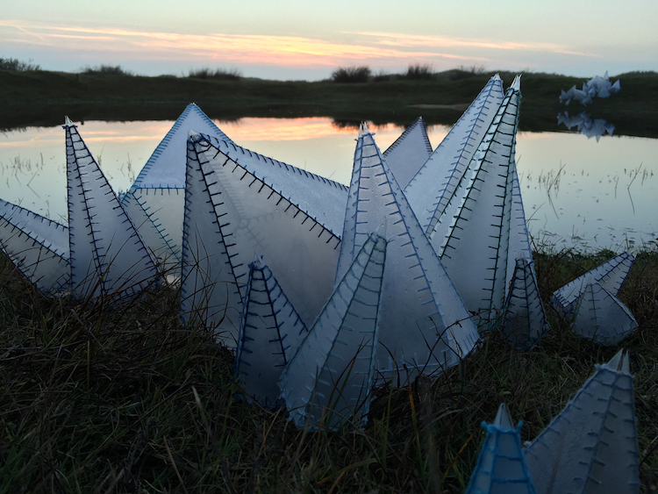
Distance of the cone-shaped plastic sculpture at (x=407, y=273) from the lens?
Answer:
Close to 1.25 meters.
